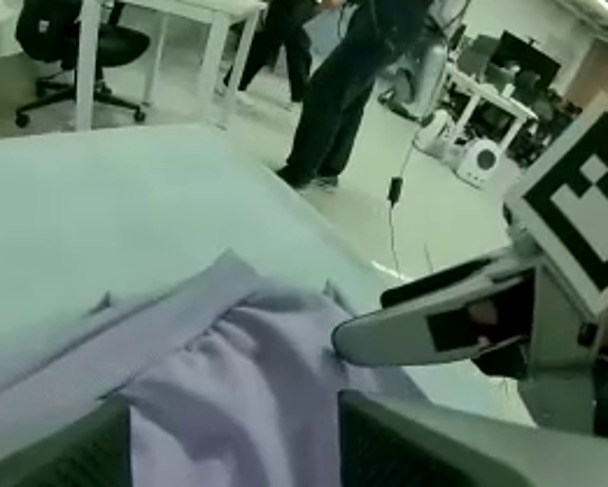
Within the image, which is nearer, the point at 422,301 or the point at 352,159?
the point at 422,301

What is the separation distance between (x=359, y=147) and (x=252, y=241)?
2.421 m

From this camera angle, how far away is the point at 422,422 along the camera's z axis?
0.232 ft

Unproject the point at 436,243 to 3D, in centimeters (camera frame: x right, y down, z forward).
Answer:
(74.4, 0.2, 196.7)

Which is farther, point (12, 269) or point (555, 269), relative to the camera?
point (12, 269)

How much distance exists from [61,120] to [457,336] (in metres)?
1.904

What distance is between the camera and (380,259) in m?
1.618

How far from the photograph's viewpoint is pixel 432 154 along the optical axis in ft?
10.515

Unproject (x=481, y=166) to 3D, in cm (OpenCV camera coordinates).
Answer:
(155.7, -65.2, 297.2)

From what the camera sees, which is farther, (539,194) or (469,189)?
(469,189)

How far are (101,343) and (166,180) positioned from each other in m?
0.212

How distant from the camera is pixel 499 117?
326.3 cm

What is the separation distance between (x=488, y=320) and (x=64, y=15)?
1.646 metres

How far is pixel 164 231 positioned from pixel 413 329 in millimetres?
222

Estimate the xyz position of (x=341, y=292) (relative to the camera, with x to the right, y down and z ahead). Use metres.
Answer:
(0.033, 0.043, 0.313)

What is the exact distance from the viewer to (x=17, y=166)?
0.272 metres

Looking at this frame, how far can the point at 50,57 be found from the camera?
3.711 feet

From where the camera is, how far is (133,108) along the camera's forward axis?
164.9 centimetres

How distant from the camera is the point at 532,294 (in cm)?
15.4

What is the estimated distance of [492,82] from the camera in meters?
3.112

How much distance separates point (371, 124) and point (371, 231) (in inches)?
70.62

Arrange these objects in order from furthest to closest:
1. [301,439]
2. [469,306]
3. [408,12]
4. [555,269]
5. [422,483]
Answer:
[408,12] → [301,439] → [469,306] → [555,269] → [422,483]

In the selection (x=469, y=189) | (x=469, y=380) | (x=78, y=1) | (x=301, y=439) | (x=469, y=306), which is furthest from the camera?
(x=469, y=189)
